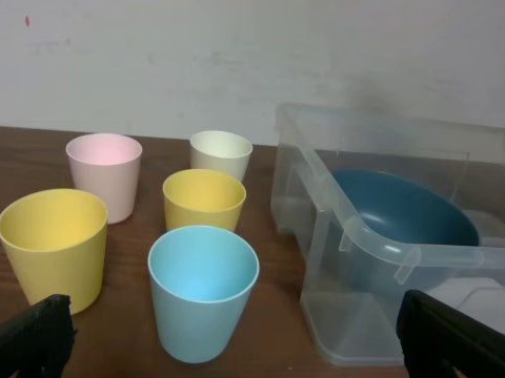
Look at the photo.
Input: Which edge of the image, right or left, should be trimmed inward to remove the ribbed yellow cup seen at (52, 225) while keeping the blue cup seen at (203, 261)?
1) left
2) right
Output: 1
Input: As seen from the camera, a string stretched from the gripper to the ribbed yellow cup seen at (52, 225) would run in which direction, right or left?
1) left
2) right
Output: 1
